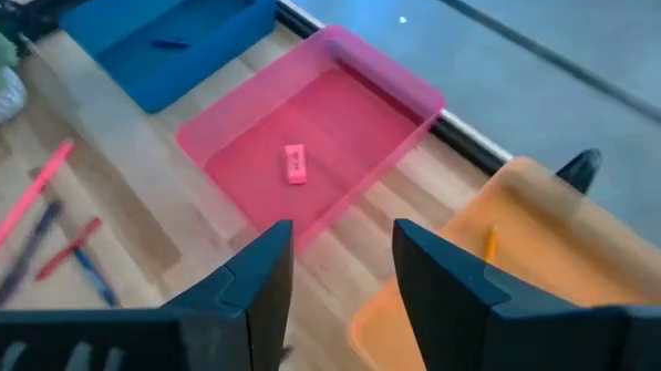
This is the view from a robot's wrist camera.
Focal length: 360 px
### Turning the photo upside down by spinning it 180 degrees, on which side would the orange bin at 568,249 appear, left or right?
left

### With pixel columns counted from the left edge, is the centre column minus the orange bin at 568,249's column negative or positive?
negative

